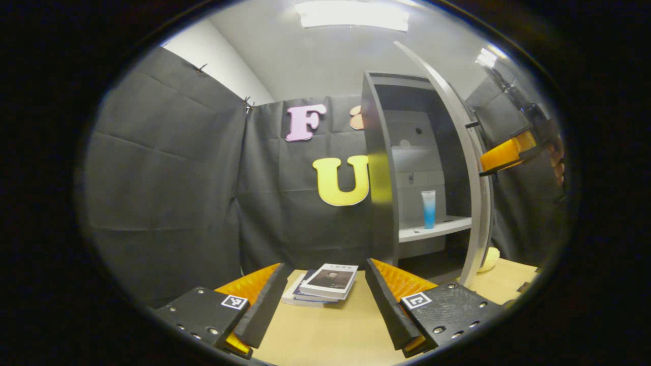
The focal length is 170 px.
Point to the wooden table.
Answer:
(326, 336)

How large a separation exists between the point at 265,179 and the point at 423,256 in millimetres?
1008

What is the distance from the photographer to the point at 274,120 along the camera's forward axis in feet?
3.691

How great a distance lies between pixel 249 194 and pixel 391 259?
0.892m

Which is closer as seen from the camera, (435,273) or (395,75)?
(435,273)

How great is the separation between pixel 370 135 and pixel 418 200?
39.7 centimetres

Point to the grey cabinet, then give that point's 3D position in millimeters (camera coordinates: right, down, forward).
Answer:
(377, 168), at (193, -69, 564)

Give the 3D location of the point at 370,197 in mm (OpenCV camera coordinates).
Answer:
(271, 85, 923)

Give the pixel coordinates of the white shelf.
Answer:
(447, 225)

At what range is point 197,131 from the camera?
0.640 meters

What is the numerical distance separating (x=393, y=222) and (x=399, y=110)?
2.241 ft

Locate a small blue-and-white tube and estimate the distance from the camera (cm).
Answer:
[428,208], 45.6 cm

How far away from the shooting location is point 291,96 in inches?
100.50

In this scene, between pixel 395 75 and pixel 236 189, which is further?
pixel 236 189

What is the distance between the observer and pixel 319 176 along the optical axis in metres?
0.980

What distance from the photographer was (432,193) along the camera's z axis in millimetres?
460

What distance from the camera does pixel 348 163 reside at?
98.6 centimetres

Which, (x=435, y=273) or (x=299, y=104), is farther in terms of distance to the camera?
(x=299, y=104)

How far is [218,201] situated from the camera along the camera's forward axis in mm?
783

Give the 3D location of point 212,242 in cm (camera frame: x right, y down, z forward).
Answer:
(-58.8, 34.9, 66.2)

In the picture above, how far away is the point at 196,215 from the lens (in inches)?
23.78
